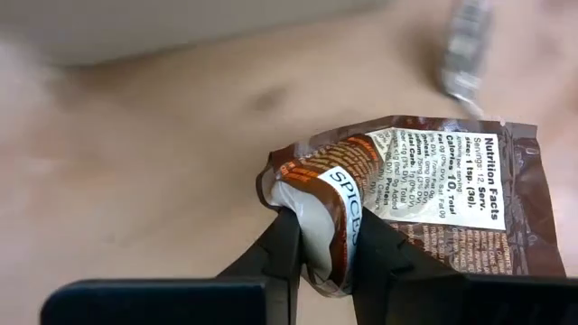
1. Could you estimate how far the brown seasoning packet at pixel (424, 199) is from the camera?
Around 11 cm
2. How long would a straight line from the brown seasoning packet at pixel (424, 199) to the spot at (111, 35) be?
Around 13 cm
3. How far apart are the spot at (71, 241) and the spot at (554, 113) in real space, point to point?
Around 28 cm
4. The spot at (554, 113): how much farther than the spot at (139, 182)?
Around 9 cm
